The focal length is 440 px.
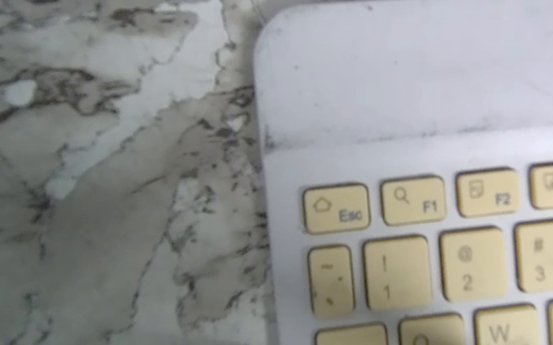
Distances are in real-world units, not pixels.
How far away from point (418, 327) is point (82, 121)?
7.7 cm

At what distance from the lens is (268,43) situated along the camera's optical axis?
3.63 inches

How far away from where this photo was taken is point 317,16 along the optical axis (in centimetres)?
9.5

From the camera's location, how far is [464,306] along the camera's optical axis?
9.3 cm

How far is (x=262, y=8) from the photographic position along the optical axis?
94mm

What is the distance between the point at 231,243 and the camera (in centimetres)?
9.6

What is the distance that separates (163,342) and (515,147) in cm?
8.3

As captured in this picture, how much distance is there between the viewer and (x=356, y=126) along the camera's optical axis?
0.309 ft

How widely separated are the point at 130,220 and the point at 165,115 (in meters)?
0.020

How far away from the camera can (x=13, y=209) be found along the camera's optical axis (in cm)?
9.0

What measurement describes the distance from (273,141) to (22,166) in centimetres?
4.4

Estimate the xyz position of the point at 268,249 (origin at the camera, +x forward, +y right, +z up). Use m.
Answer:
(0.097, -0.001, -0.015)

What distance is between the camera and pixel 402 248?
0.094m

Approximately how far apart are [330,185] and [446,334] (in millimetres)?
40

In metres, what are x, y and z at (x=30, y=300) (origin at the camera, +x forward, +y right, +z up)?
(0.091, -0.042, -0.021)

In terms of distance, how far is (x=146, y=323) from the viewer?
94 millimetres

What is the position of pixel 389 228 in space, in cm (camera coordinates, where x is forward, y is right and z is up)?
(9.5, 2.5, -1.1)
